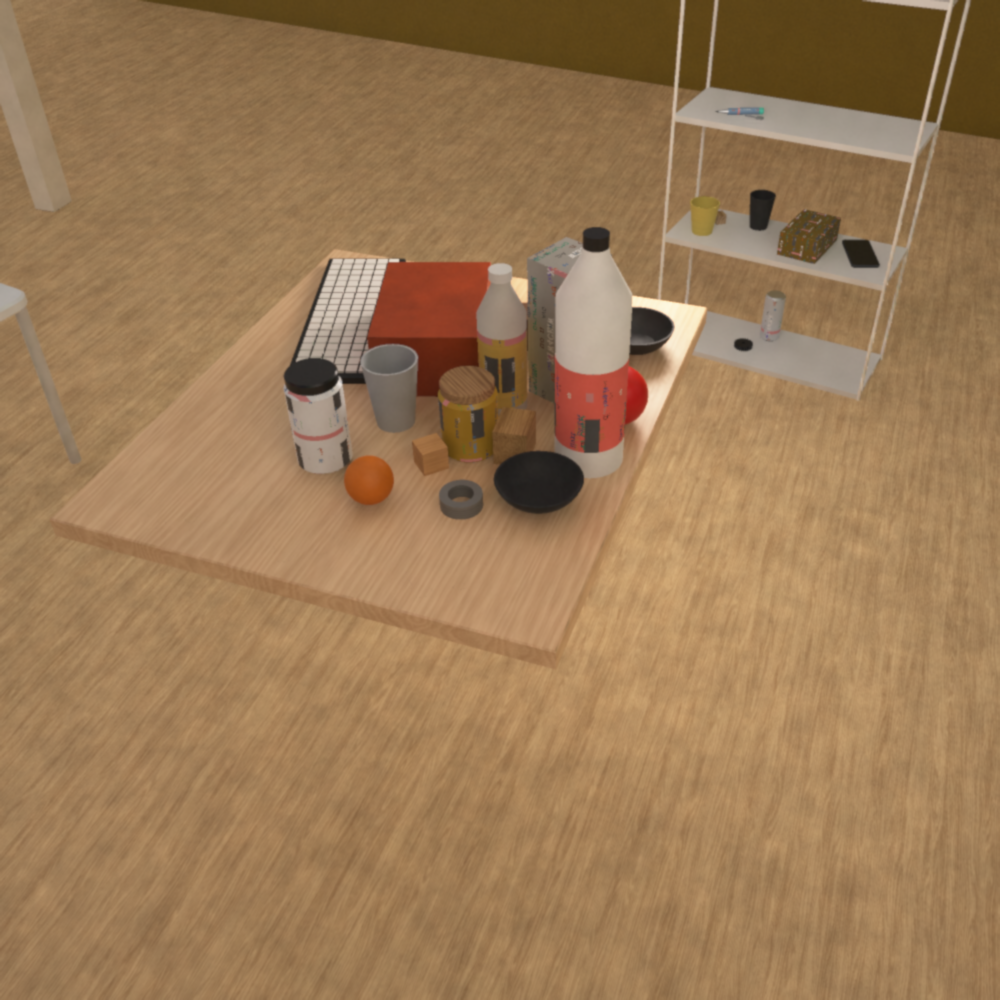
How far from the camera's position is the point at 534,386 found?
4.752ft

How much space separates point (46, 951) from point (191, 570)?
808mm

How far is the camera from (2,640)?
7.003 feet

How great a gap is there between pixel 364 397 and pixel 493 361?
0.212 metres

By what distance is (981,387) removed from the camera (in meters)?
2.726

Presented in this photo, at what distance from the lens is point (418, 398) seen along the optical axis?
1.457 m

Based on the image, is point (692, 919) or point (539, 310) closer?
point (539, 310)

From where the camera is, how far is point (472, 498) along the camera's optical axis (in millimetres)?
1259

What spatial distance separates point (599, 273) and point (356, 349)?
494 millimetres

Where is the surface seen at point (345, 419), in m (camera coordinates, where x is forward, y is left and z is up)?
(1.306, 0.193, 0.101)

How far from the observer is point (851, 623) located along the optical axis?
6.912ft

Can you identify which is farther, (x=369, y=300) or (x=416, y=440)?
(x=369, y=300)

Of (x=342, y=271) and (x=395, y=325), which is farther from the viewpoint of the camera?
(x=342, y=271)

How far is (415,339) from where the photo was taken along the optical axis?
1.399m

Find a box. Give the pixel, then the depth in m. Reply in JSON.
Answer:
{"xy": [431, 315], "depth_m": 1.440}

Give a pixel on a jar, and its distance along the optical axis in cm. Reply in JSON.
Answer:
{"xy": [468, 413], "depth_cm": 128.6}

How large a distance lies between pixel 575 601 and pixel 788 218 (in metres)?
2.734

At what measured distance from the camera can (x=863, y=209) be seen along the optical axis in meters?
3.546

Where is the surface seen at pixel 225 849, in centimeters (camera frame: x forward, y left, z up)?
(175.6, 46.2, -58.8)
